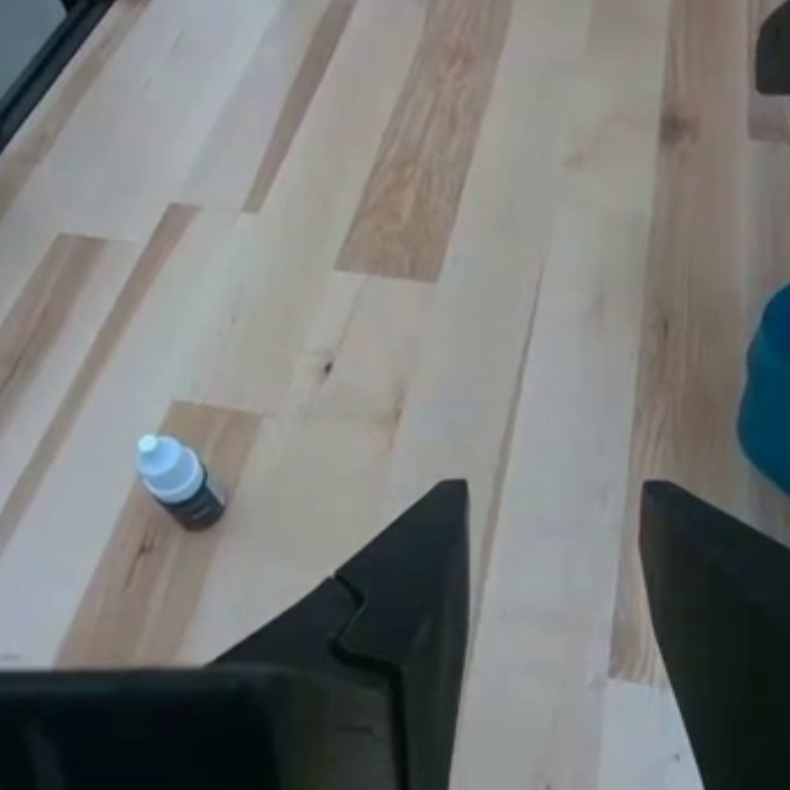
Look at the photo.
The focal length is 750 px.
Toward which side of the picture must the white cap at (171, 471) be pushed to come into line with the gripper? -> Right.
Say the robot moves its gripper 30 cm forward in the direction it's pointing. Would the fingertips end up past where they'd be level with the white cap at (171, 471)? (Y/N) -> Y.
